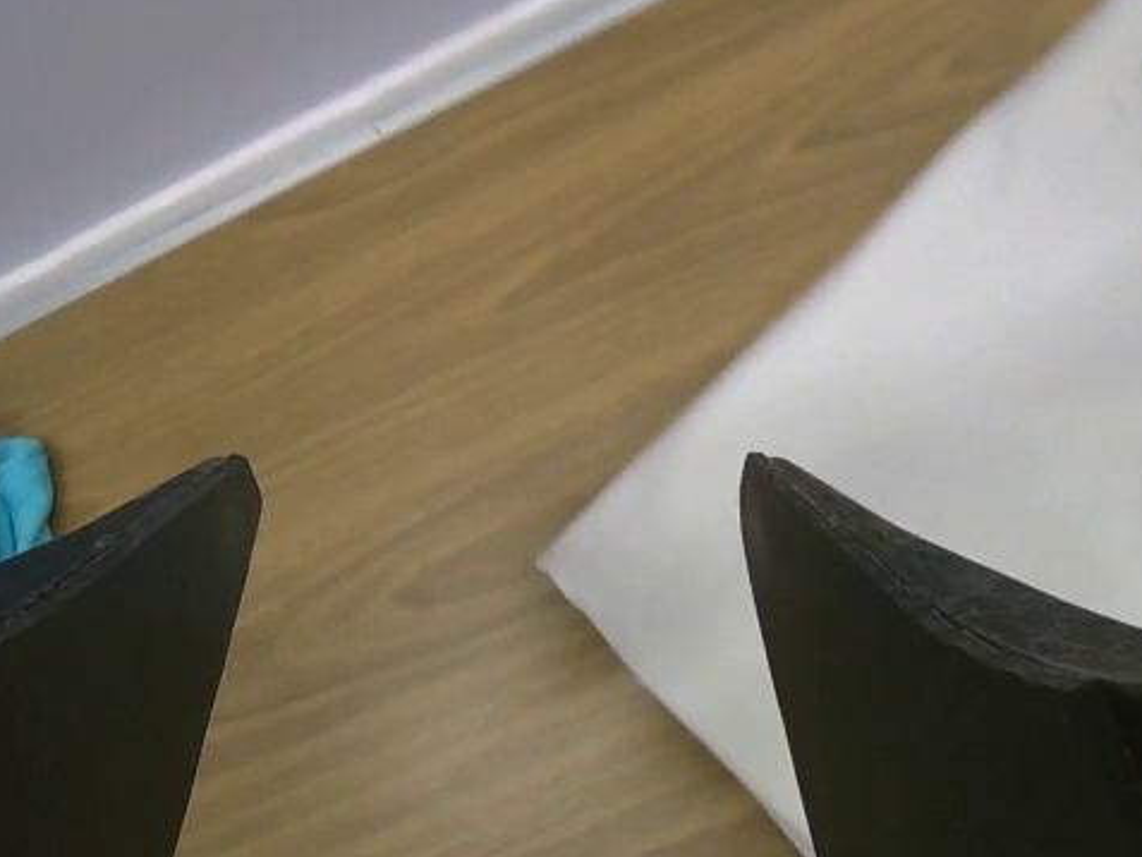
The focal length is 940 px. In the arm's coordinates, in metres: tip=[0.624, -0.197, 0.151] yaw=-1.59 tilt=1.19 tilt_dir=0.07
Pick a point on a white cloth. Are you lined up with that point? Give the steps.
White cloth: pixel (1040, 369)
Going straight down, the gripper lands at: (607, 545)
Gap right in the image ≈ 0.114 m
Gap up in the image ≈ 0.041 m
Image right, in the arm's axes = (cos(yaw), sin(yaw)) = (cos(-1.59), sin(-1.59)) = (-0.019, -1.000)
Image up, in the arm's axes = (-sin(yaw), cos(yaw)) = (1.000, -0.019)
Move = gap right * image right + gap up * image up = 0.114 * (-0.019, -1.000) + 0.041 * (1.000, -0.019) = (0.039, -0.115) m
New position = tip + move = (0.624, -0.197) + (0.039, -0.115) = (0.663, -0.312) m
Distance to move = sqrt(0.039^2 + (-0.115)^2) = 0.121 m
Lined up (within 0.02 m)? 0.121 >= 0.02, so no
